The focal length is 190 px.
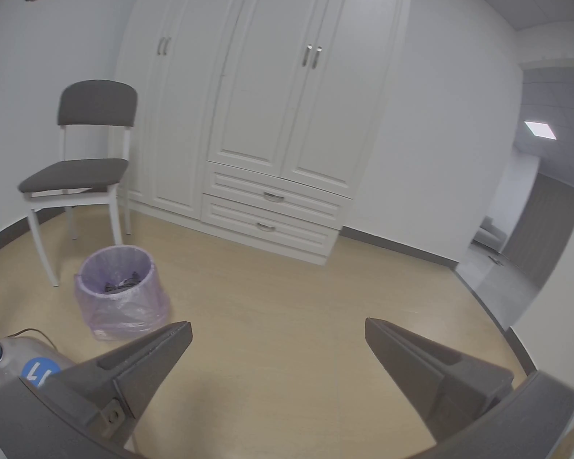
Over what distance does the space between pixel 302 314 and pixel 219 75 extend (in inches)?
46.51

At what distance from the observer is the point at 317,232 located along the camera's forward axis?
104.0 cm

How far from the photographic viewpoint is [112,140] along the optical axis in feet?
2.787

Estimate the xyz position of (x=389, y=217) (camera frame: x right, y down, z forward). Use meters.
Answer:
(0.895, -0.106, 1.538)

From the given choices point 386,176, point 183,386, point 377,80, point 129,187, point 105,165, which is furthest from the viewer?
point 386,176

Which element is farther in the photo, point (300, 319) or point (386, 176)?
point (386, 176)

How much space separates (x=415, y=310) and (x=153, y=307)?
51.31 inches

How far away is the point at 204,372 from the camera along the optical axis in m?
0.452

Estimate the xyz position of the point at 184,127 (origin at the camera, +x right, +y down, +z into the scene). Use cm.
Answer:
(-53.4, -54.1, 83.4)

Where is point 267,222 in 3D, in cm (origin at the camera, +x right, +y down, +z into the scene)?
(-10.5, -4.0, 103.7)

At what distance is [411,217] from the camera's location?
1521 mm

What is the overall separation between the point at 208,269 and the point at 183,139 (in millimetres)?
699

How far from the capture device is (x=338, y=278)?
3.536ft

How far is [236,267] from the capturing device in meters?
0.927

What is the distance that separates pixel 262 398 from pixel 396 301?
3.094 feet

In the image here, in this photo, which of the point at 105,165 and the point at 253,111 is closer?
the point at 105,165

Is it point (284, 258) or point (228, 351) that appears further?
point (284, 258)

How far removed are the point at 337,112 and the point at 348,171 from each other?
28.8cm

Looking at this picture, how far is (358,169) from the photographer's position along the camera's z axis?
2.876ft

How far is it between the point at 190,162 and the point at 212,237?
0.453 metres

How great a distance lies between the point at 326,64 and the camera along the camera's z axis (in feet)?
2.213

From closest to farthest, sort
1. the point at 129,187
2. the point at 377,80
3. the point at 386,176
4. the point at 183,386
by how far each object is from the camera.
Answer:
the point at 183,386 < the point at 377,80 < the point at 129,187 < the point at 386,176

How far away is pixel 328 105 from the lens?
2.499 feet
